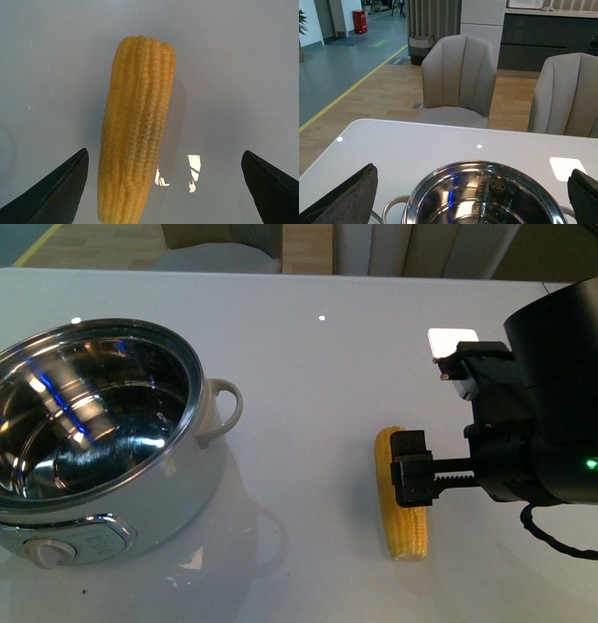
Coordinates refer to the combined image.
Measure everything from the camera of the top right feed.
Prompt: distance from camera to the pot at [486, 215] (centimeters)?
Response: 42.3

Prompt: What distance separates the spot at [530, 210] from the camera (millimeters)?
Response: 380

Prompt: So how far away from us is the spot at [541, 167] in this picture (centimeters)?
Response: 64.5

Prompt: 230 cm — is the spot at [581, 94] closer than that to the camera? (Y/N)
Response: Y

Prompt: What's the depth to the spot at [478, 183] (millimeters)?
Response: 421

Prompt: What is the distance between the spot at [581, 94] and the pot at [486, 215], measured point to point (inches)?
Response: 37.8

